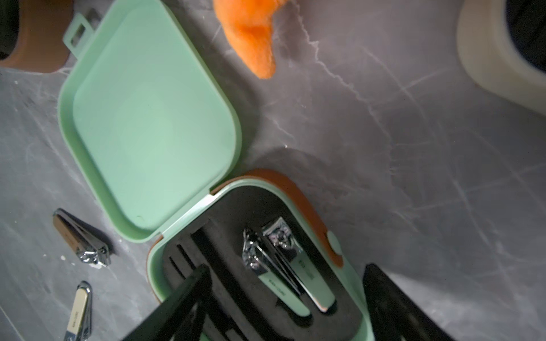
The loose clippers: how long (centimetres)? Digits only.
Answer:
5.9
From this vantage point, how far off is the loose clippers (centimetres)? Digits only.
Answer:
14.3
